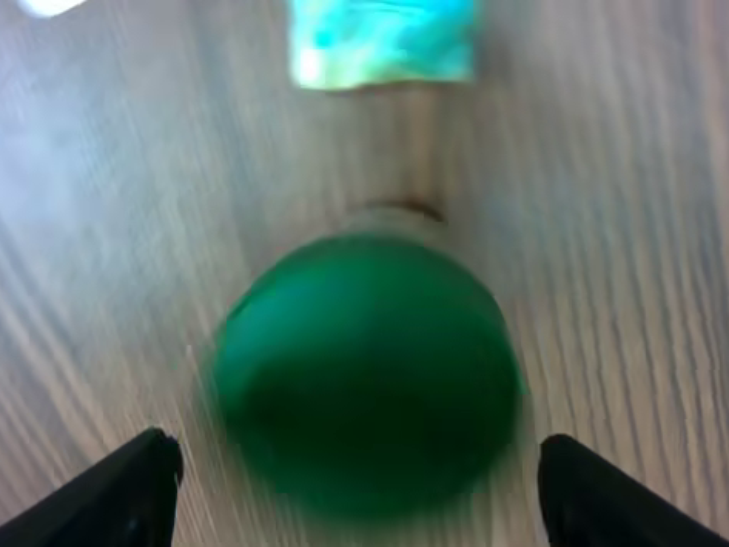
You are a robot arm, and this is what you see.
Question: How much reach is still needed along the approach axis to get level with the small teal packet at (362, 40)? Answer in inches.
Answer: 3.1 inches.

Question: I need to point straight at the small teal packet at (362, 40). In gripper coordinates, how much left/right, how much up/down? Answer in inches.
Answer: 0.1 inches to the left; 2.9 inches up.

